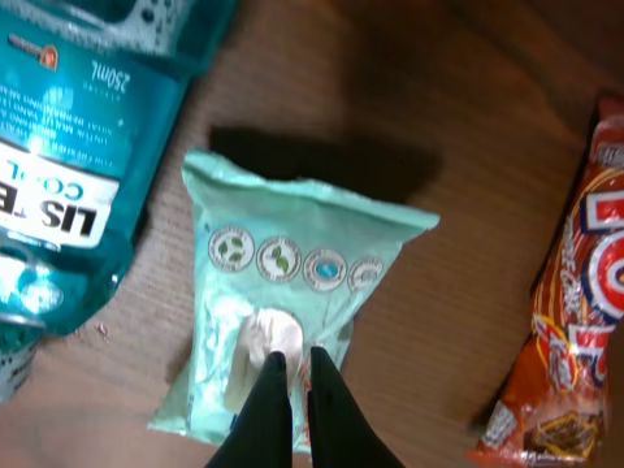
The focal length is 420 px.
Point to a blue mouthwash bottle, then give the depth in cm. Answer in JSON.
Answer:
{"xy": [30, 155], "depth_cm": 10.9}

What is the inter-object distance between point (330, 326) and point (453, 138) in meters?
0.080

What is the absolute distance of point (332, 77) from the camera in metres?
0.143

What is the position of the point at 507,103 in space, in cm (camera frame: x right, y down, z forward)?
(6.8, -4.6, 15.1)

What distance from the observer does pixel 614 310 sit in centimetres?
15.2

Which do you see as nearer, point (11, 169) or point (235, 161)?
point (11, 169)

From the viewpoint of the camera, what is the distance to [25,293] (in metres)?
0.123

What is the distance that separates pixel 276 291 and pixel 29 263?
0.075m

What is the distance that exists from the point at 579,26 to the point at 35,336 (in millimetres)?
216

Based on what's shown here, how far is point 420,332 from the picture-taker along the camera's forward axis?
0.188 metres

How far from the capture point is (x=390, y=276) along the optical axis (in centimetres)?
17.6

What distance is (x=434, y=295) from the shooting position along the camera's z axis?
7.13 inches

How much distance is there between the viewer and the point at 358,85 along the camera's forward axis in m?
0.145

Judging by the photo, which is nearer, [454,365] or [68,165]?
[68,165]

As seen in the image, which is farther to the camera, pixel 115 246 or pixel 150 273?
pixel 150 273

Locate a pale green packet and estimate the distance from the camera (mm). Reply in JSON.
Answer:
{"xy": [291, 293], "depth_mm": 136}

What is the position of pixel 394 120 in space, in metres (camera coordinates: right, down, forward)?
(0.029, -0.040, 0.150)

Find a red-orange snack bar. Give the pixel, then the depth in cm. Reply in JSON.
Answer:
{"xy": [610, 286], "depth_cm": 15.1}

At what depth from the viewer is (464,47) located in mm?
143

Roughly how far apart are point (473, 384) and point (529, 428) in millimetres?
27
